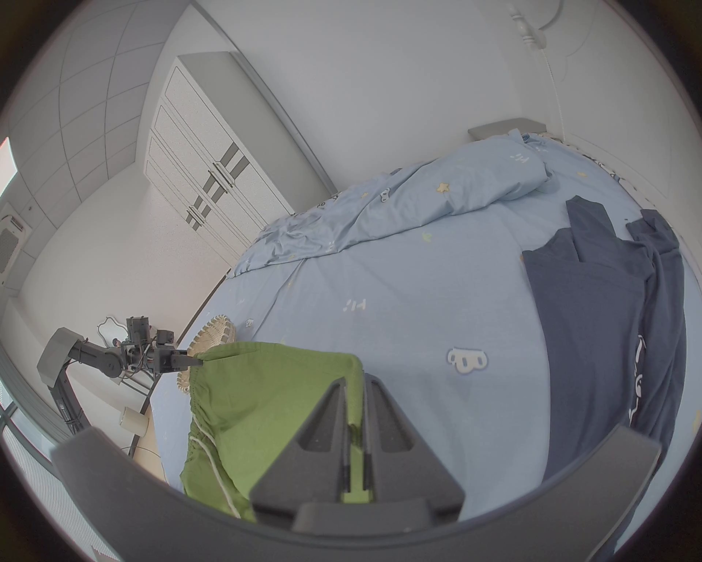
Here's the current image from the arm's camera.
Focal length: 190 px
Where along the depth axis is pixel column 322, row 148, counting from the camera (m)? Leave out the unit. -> 1.316
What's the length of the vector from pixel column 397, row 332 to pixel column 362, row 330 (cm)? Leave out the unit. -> 6.6
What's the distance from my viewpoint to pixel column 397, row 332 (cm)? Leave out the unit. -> 29.4
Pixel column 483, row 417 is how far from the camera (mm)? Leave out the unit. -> 154
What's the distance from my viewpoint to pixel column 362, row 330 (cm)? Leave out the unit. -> 33.2
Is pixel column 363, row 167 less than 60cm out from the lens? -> No.
